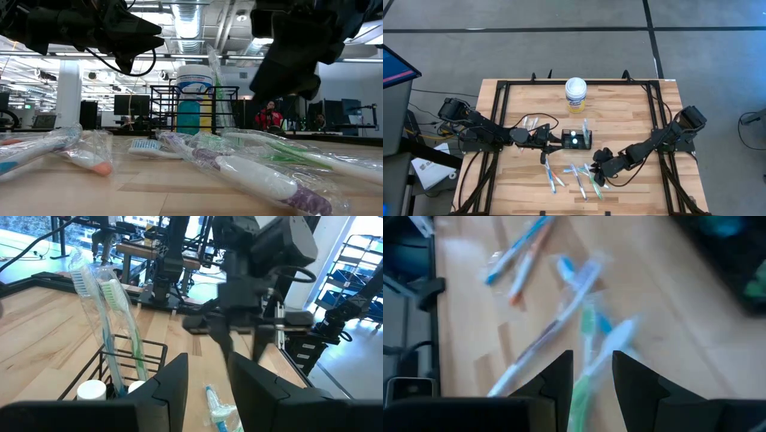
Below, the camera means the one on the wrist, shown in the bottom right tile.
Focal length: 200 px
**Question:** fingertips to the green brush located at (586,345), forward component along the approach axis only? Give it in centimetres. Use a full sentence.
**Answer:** Depth-wise, along the approach, the green brush located at (586,345) lies in front of the fingers by 6.7 cm.

